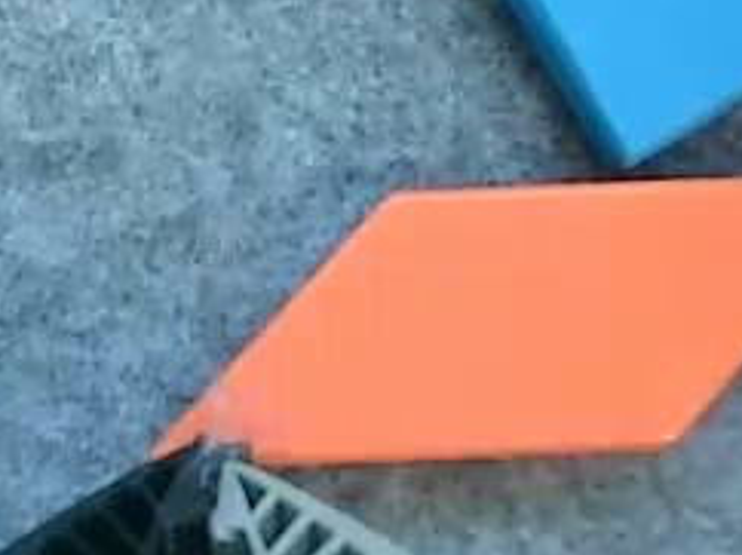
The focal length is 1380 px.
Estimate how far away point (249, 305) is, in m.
0.137
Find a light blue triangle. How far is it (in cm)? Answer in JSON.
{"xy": [666, 22], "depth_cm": 13.0}
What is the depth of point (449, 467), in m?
0.135
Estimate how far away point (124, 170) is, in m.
0.138
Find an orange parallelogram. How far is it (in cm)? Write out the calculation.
Pixel: (547, 323)
Endpoints: (519, 184), (529, 454)
Span in pixels = √((529 − 519)² + (454 − 184)²) = 270 px
Real span ≈ 2.5 cm
Depth = focal length × real span ÷ span in pixels = 1380 × 2.5 ÷ 270 = 12.8 cm
